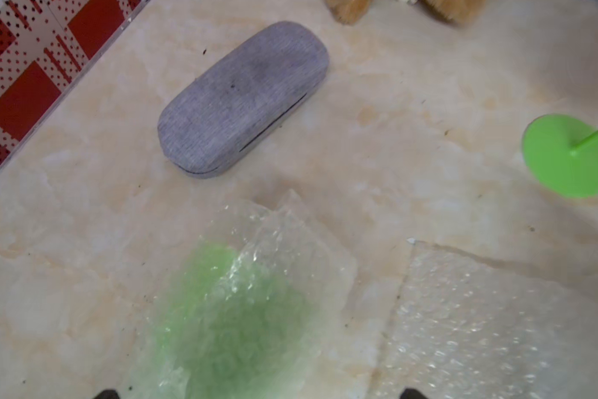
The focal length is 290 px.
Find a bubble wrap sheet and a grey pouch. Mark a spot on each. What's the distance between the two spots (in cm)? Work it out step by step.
Bubble wrap sheet: at (536, 361), depth ≈ 21.0 cm
Grey pouch: at (236, 102), depth ≈ 21.9 cm
Gap across the image ≈ 28.4 cm
Depth gap = 21.9 − 21.0 = 0.9 cm
Distance = √(gap across the image² + depth gap²) = √(28.4² + 0.9²) = 28.4 cm
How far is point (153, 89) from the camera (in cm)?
26.7
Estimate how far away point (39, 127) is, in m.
0.26
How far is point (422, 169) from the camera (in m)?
0.25
